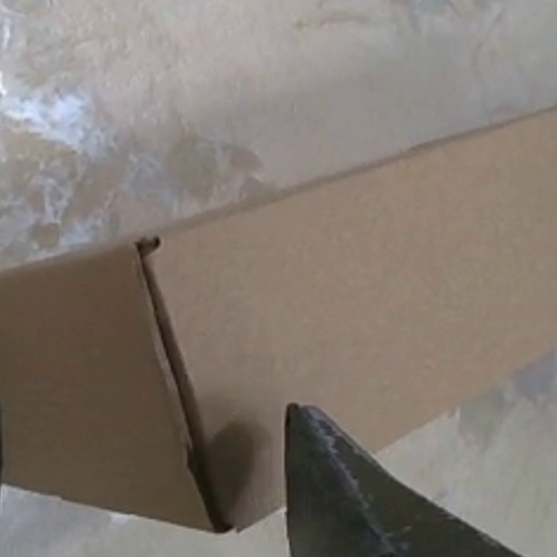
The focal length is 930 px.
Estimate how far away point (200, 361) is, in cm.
15.0
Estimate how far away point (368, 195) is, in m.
0.18
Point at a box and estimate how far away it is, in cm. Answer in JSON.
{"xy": [413, 261], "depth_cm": 18.1}
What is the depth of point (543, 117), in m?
0.21
